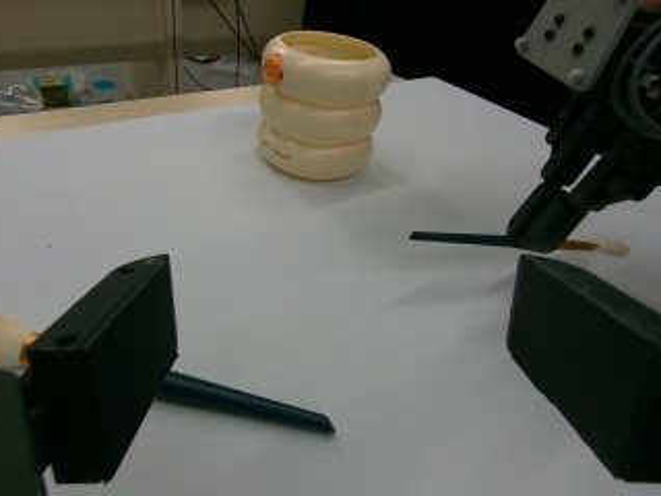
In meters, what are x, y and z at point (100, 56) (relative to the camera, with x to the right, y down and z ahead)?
(-0.773, -0.642, 1.449)

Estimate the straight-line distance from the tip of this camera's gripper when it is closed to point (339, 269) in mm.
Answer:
181

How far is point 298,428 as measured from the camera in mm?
202

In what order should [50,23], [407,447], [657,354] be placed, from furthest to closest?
[50,23], [407,447], [657,354]

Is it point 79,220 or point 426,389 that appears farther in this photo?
point 79,220

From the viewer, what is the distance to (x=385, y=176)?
0.404m

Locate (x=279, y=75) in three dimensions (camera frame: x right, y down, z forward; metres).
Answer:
(-0.037, -0.126, 0.324)

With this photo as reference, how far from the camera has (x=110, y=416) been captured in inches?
2.71

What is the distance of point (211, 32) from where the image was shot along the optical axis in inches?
63.78

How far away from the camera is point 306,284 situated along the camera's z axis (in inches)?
10.95

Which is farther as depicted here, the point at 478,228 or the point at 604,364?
the point at 478,228

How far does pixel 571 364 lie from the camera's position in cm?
8.4

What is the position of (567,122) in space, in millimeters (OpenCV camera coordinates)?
(137, -73, 266)

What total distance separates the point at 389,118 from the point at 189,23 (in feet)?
4.423

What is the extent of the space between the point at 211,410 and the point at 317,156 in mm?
219

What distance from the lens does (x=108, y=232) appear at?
28.6cm

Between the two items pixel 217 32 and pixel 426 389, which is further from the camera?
pixel 217 32

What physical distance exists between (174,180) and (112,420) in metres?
0.302

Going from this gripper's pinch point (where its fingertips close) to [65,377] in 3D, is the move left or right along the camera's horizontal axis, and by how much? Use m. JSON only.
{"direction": "left", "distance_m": 0.043}

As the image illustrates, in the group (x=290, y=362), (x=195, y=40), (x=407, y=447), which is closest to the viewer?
(x=407, y=447)

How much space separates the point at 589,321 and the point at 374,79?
0.291 meters

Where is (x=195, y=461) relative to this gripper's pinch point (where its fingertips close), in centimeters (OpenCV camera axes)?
(-6.1, 8.2, 6.9)

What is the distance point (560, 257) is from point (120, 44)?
1591 mm

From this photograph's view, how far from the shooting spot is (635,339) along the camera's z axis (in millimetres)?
71

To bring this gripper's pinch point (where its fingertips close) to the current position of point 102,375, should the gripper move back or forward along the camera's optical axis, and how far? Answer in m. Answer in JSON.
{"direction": "back", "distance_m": 0.047}

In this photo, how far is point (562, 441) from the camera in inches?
8.72

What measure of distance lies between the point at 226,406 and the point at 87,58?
1604mm
